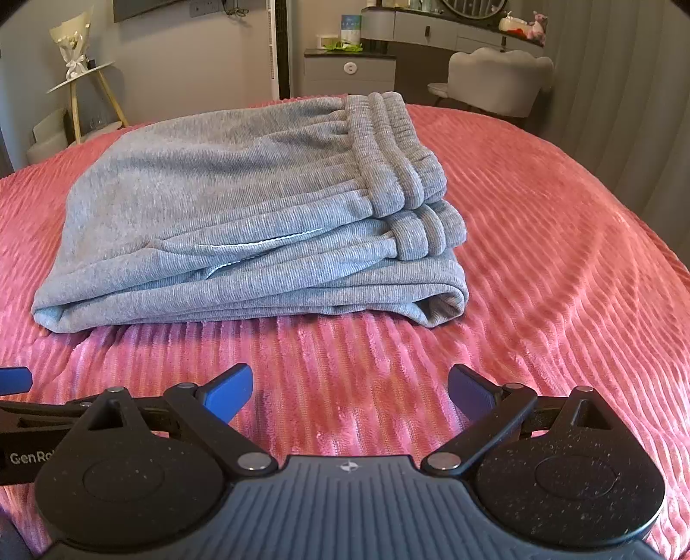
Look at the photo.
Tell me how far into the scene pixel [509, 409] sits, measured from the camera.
74mm
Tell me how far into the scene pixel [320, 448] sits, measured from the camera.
149mm
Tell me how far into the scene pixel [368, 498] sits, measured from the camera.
48mm
